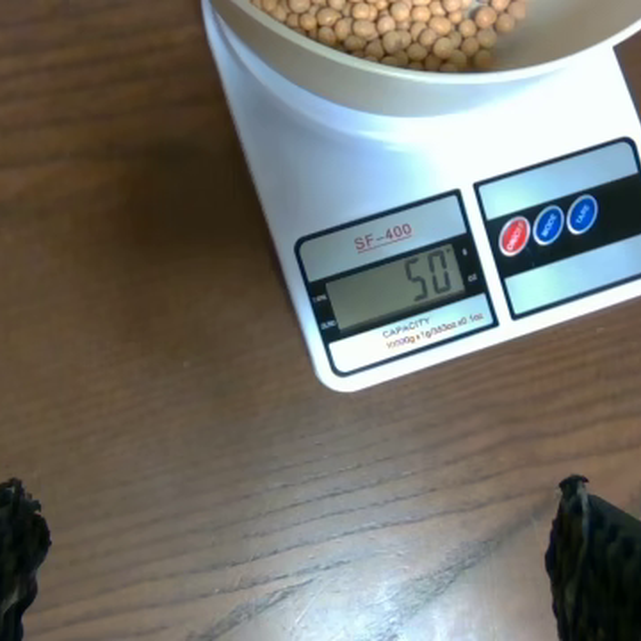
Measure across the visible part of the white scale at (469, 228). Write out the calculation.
True size: about 15.1 cm
Edge pixels: (261, 201), (626, 84)
Size in pixels = sqrt((626 - 261)^2 + (201 - 84)^2) = 383 px
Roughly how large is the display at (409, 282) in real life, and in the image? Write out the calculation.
True size: about 5.1 cm
Edge pixels: (333, 307), (459, 267)
Size in pixels = sqrt((459 - 333)^2 + (307 - 267)^2) = 132 px
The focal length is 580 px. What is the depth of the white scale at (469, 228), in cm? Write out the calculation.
Depth = focal length * true size / size in pixels = 580 * 15.1 / 383 = 22.9 cm
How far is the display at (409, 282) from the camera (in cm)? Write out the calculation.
Depth = focal length * true size / size in pixels = 580 * 5.1 / 132 = 22.4 cm
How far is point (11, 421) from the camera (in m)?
0.229
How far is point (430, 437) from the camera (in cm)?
23.6
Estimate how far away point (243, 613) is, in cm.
22.8
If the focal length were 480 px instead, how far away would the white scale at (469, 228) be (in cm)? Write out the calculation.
Depth = focal length * true size / size in pixels = 480 * 15.1 / 383 = 18.9 cm
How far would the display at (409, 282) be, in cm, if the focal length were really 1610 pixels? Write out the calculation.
Depth = focal length * true size / size in pixels = 1610 * 5.1 / 132 = 62.2 cm
